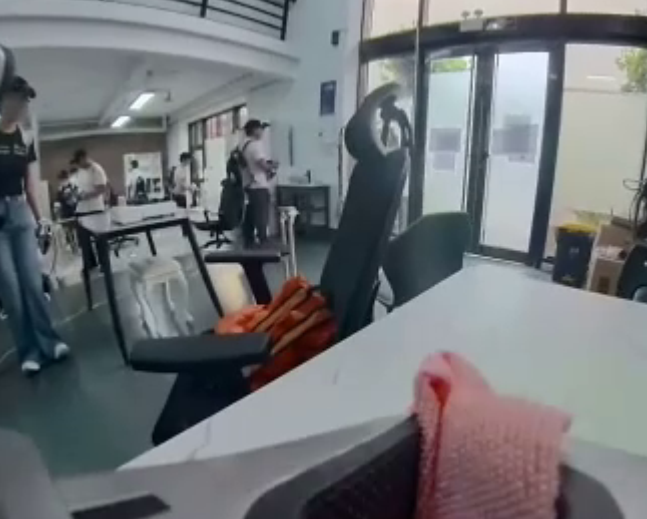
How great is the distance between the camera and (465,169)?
312.8 centimetres

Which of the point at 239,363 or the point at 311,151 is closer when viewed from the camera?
the point at 239,363

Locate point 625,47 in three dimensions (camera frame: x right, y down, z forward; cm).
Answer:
(265.4, -218.9, 158.0)

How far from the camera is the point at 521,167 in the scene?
2.673m

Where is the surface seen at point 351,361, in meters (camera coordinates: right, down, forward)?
(0.030, 0.124, 0.363)

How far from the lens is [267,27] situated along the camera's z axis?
163.03 inches

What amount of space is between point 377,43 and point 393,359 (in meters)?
4.443

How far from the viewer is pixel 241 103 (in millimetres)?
5753

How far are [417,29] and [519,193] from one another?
7.967 feet

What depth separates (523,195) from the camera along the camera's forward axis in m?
2.723

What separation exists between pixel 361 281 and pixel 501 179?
10.103 feet

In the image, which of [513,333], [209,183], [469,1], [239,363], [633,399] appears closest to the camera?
[633,399]

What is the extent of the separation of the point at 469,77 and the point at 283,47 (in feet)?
9.006

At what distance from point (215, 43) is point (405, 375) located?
4.679 meters

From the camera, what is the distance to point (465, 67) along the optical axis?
286.7 centimetres

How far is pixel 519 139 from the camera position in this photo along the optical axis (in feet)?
8.610

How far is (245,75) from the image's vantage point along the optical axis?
196.85 inches

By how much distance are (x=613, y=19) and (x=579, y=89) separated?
0.846 m

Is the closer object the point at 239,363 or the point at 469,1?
the point at 239,363

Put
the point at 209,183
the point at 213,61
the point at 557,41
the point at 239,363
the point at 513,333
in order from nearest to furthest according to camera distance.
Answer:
the point at 513,333 < the point at 239,363 < the point at 557,41 < the point at 213,61 < the point at 209,183

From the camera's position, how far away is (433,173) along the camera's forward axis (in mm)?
3463

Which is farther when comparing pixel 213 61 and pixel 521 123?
pixel 213 61

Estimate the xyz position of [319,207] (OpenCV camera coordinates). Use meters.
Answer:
(-0.072, -0.734, 4.417)
